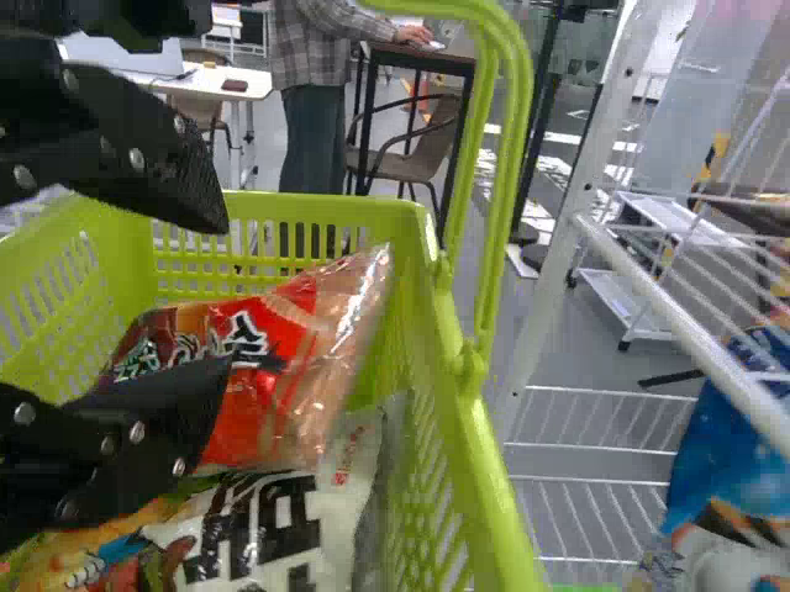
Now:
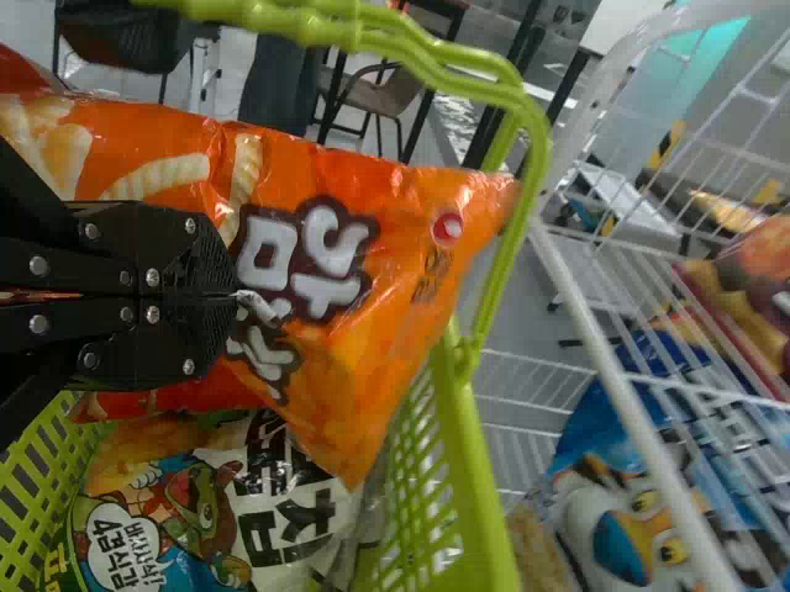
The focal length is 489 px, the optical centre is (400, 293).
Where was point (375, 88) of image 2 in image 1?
[404, 158]
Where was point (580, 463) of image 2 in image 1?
[704, 515]
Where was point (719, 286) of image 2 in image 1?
out of view
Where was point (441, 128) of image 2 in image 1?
[474, 187]
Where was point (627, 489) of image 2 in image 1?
[781, 544]
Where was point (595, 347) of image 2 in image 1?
[696, 347]
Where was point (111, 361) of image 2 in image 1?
on the gripper
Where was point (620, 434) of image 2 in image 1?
[750, 467]
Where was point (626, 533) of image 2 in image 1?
out of view
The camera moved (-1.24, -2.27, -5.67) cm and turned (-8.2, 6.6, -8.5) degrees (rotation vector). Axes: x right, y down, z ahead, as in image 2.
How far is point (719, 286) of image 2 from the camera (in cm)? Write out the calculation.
Same point in image 1: out of view, so can't triangulate
Depth by eye ≈ 38.1 cm
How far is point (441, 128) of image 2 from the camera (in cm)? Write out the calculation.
Same point in image 1: (474, 187)
Lens distortion: small
Without the rotation = (474, 187) rotated by (8.2, -6.6, 8.5) degrees = (440, 121)
Disparity in y = 121 - 128 = -7 px, too small to triangulate
Depth by eye ≈ 359.1 cm
